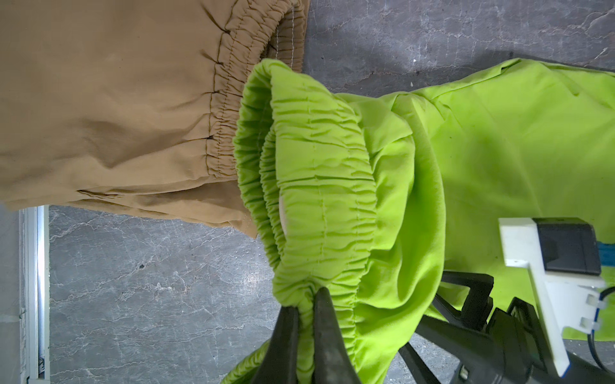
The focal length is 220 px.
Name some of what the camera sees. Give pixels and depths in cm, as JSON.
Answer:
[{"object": "tan shorts", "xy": [116, 100], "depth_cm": 21.2}, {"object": "lime green shorts", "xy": [498, 149], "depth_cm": 24.4}]

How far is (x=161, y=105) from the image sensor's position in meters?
0.208

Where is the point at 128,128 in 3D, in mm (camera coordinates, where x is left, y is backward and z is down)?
(180, -218, -52)

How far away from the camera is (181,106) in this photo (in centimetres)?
20.6

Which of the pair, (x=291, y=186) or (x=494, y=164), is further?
(x=494, y=164)

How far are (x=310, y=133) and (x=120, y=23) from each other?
0.231 meters

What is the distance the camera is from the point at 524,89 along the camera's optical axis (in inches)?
9.38

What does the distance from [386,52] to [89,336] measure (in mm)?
469

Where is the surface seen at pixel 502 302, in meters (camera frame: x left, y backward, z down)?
(-0.221, -0.243, 0.126)

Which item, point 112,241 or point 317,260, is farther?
point 112,241

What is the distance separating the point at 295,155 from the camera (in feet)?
0.247

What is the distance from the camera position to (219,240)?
0.255 m

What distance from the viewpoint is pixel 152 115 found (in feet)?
0.694

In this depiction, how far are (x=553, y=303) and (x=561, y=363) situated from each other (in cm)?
3.1

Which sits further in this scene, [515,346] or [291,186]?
[515,346]

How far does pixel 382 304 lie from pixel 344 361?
6.0 cm

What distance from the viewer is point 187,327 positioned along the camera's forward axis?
10.40 inches

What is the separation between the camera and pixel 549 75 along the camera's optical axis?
0.239 m
